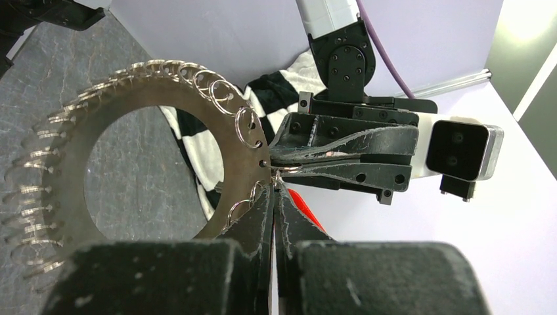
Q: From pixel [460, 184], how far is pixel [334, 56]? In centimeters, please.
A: 15.9cm
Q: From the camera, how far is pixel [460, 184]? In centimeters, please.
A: 21.8cm
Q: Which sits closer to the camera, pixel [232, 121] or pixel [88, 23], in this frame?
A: pixel [232, 121]
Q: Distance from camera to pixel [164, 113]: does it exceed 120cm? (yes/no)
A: no
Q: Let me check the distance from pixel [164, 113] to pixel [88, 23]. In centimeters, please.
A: 33.7cm
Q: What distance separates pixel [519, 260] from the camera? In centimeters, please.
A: 72.4cm
